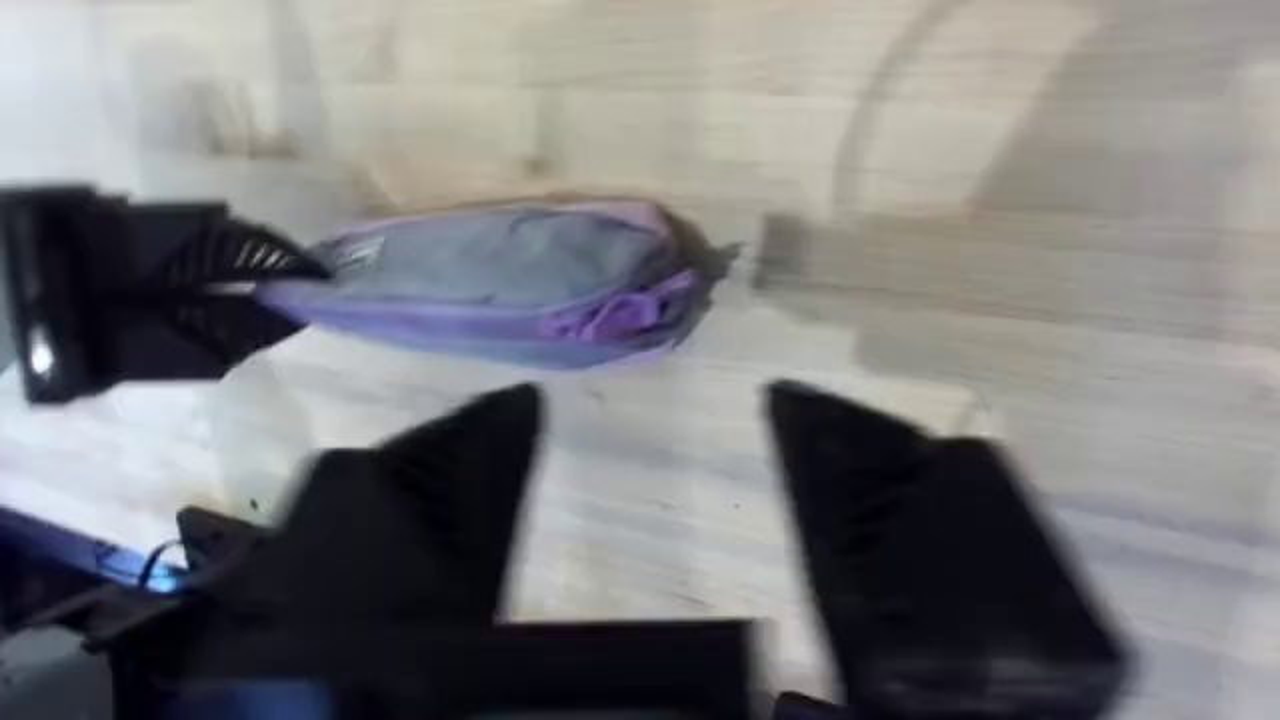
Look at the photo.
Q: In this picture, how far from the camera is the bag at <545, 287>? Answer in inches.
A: 11.9 in.
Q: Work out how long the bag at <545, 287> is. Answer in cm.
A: 21.7 cm.
